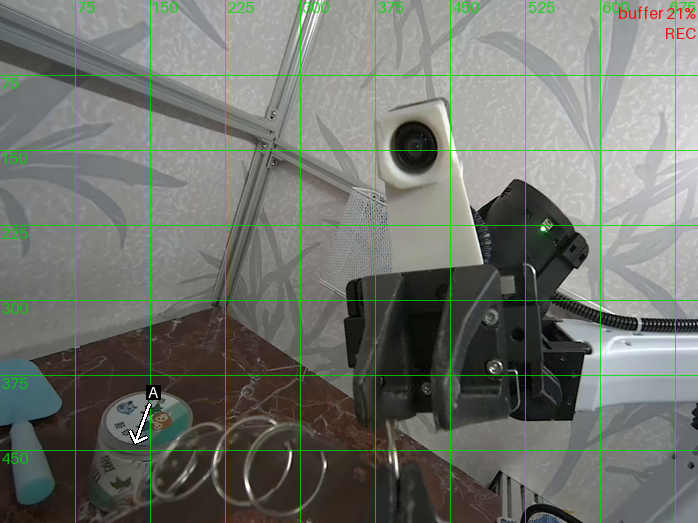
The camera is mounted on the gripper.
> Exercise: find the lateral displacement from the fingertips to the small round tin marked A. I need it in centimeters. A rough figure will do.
Left by 26 cm
